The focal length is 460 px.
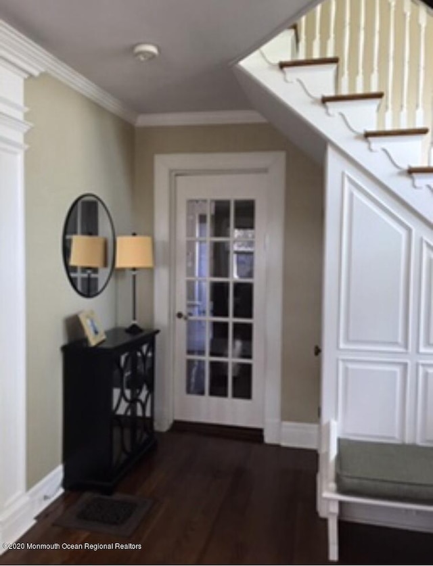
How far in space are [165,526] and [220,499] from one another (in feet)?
1.34

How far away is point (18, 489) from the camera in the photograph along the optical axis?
234 cm

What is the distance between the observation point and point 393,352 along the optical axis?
2.39 meters

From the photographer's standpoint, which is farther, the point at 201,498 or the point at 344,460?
the point at 201,498

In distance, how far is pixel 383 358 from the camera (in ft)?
7.87

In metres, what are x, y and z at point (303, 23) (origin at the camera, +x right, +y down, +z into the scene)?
(0.48, -1.44, 2.56)

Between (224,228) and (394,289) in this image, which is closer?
(394,289)

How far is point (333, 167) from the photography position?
2.38 m

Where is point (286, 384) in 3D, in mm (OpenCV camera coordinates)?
(522, 757, 3457)

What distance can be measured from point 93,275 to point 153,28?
1.58 m

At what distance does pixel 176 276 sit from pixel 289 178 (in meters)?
1.16

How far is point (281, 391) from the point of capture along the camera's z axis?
347 cm

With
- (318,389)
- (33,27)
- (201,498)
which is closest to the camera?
(33,27)

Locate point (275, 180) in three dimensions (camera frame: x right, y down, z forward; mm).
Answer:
(435, -750, 3402)

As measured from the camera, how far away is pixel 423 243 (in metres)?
2.34

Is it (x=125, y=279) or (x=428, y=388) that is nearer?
(x=428, y=388)

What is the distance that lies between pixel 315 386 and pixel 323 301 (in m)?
1.16

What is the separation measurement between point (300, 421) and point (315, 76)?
7.69 feet

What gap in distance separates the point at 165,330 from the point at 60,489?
4.48ft

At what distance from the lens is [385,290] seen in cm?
239

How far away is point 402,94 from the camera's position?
249 centimetres

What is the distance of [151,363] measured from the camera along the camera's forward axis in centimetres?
334

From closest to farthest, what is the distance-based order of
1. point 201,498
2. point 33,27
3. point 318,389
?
point 33,27
point 201,498
point 318,389
